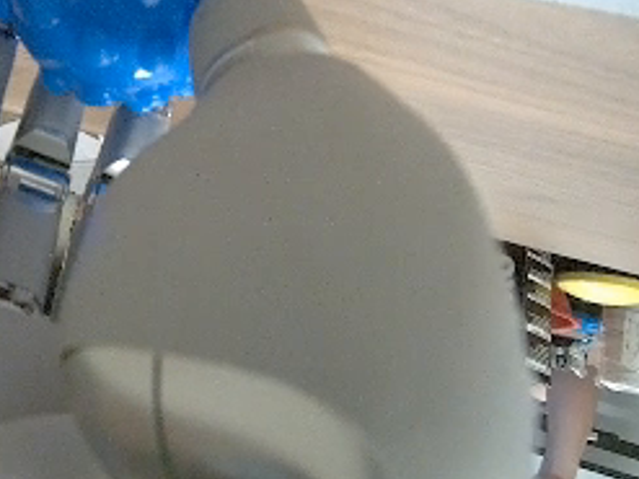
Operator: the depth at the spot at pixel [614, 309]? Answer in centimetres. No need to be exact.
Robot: 75 centimetres
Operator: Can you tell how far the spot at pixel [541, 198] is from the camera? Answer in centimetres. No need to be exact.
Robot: 39 centimetres
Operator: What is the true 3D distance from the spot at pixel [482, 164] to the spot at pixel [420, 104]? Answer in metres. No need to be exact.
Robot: 0.07 metres
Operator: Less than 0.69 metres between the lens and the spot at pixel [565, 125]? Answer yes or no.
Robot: yes
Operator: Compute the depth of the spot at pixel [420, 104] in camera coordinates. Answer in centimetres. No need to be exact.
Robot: 30 centimetres
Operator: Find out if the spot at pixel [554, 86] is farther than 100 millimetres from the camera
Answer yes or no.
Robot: yes
